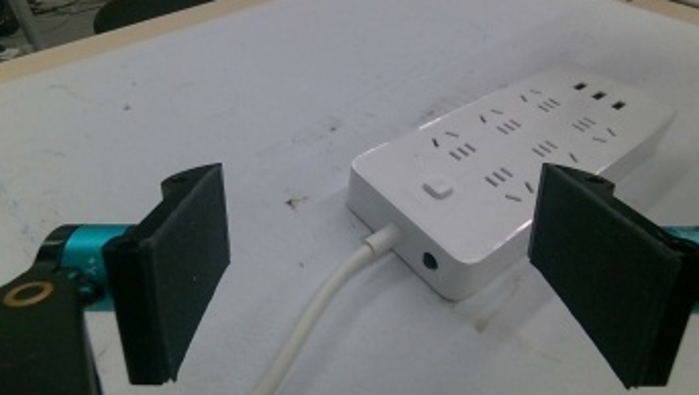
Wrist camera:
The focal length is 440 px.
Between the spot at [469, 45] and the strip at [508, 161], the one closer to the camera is the strip at [508, 161].
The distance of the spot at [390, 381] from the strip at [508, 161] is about 13.3 cm.
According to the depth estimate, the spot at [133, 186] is 25.6 cm from the camera.
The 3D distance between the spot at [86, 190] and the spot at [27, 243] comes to 4.2 cm.
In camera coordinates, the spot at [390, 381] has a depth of 18.4 cm.
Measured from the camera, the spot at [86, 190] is 25.2 cm away.
